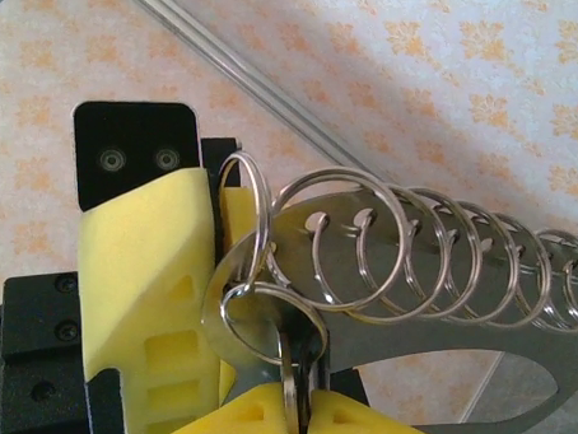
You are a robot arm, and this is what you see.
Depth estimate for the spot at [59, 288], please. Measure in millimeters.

148 millimeters, roughly.

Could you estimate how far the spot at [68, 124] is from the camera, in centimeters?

About 76.2 centimeters.

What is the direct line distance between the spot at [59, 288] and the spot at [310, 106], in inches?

The distance is about 26.9 inches.

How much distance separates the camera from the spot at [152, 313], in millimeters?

Around 85 millimeters.

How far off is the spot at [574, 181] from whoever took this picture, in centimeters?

54.9 centimeters or so.

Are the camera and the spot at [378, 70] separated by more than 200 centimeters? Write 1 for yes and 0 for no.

0

